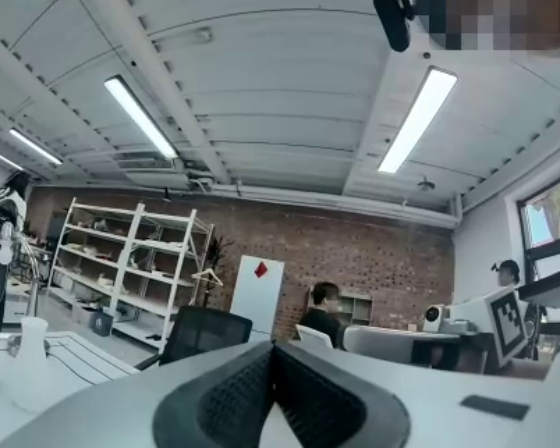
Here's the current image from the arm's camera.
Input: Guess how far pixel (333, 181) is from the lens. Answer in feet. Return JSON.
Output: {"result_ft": 10.5}
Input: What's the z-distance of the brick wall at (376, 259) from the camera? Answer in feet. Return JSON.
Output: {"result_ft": 9.7}
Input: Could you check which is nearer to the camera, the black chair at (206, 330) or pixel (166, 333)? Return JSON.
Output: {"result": "black chair at (206, 330)"}
